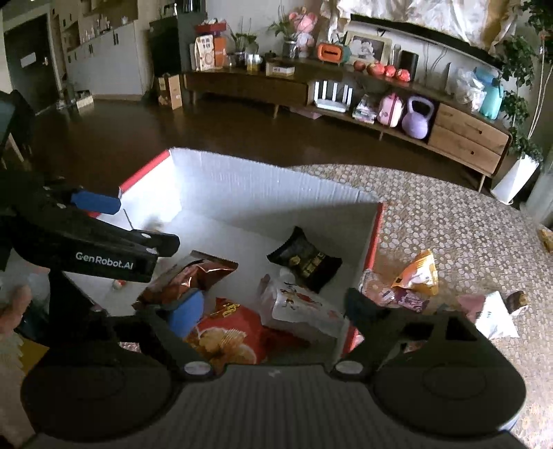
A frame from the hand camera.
- Estimate the extra distance from the camera to pixel (403, 87) compared with pixel (403, 298). Measure in meters. Return JSON.
- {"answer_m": 0.94}
- In this picture, how far from the camera is pixel (437, 241)? Measure in meters. Return JSON.
- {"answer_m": 0.35}
- distance from camera to pixel (405, 80)? Measure in meters. Return JSON.
- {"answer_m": 1.28}
